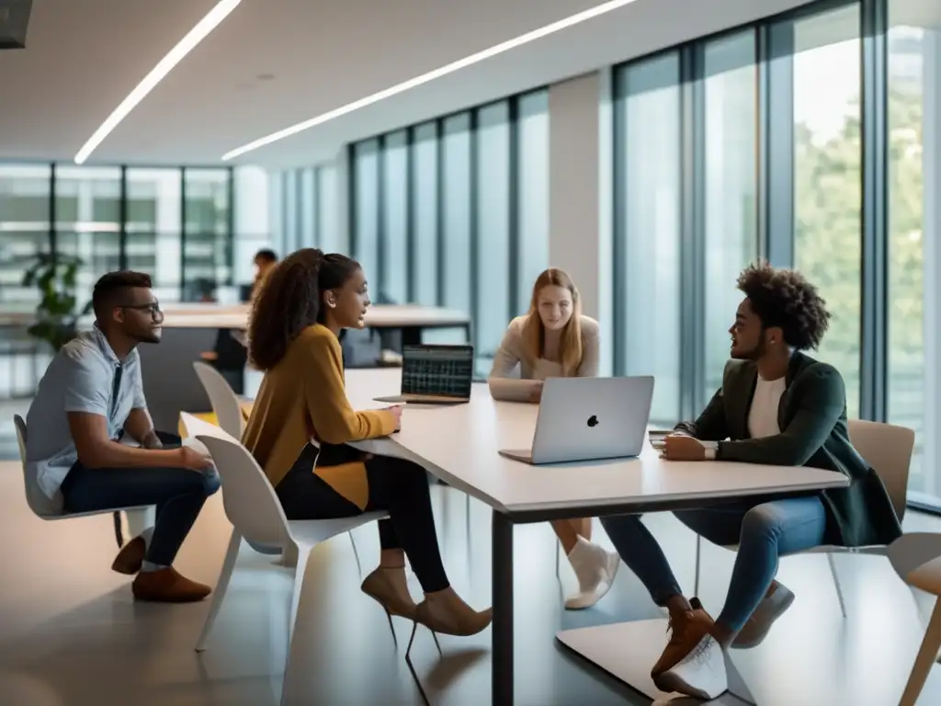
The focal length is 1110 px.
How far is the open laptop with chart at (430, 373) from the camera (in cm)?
398.6
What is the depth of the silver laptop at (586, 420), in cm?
274.2
